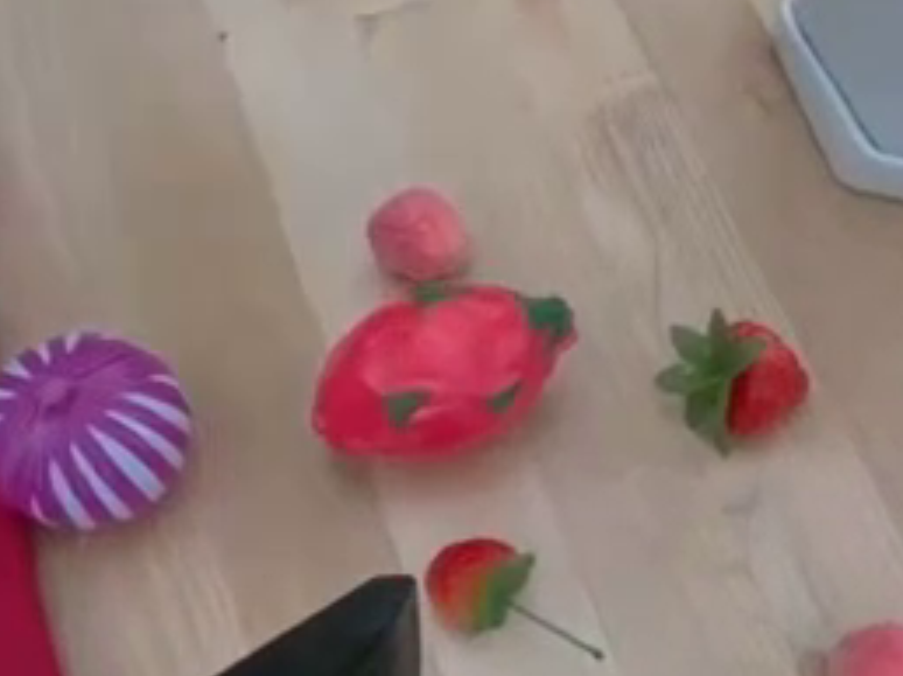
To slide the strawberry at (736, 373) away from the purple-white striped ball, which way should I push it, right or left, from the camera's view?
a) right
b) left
a

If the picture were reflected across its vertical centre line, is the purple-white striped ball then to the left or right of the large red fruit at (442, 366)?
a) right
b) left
a

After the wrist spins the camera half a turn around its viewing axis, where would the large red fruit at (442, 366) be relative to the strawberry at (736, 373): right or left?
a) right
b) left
a

